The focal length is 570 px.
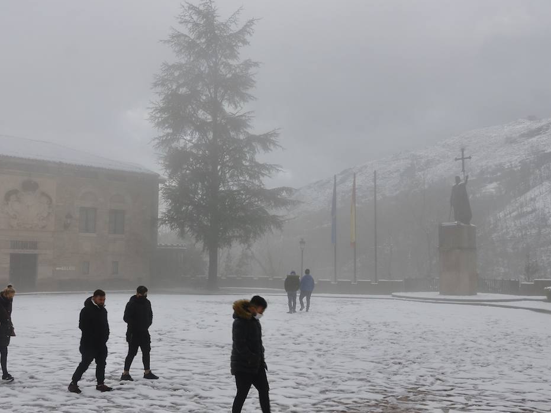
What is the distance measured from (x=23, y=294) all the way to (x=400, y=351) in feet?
85.9

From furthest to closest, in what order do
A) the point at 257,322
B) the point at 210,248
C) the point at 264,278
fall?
the point at 264,278
the point at 210,248
the point at 257,322

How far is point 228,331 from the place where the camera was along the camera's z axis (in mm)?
14989

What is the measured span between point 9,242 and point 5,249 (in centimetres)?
53

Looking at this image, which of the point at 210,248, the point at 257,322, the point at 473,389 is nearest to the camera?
the point at 257,322

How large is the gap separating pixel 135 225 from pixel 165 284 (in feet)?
17.6

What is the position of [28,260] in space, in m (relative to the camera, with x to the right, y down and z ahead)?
(-15.41, 3.34, 35.35)

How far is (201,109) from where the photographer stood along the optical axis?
36.5 metres

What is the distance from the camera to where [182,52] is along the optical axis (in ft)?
121

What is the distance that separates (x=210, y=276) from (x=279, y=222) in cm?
543

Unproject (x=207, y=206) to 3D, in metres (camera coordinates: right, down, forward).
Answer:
(-4.18, 0.02, 34.91)

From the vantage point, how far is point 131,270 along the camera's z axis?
131ft

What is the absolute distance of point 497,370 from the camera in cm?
979

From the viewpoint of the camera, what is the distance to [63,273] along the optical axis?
3646cm

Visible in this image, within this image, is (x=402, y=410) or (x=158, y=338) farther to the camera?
(x=158, y=338)

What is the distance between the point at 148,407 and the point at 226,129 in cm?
3037

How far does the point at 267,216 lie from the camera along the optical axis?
3559 cm

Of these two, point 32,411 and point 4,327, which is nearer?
point 32,411

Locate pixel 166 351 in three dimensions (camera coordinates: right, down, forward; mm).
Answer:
(-2253, 2992, 11673)

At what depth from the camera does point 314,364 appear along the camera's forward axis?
1019cm

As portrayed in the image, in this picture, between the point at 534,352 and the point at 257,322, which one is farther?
the point at 534,352

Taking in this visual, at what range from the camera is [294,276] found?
20.5m

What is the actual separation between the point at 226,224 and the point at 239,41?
1181 cm
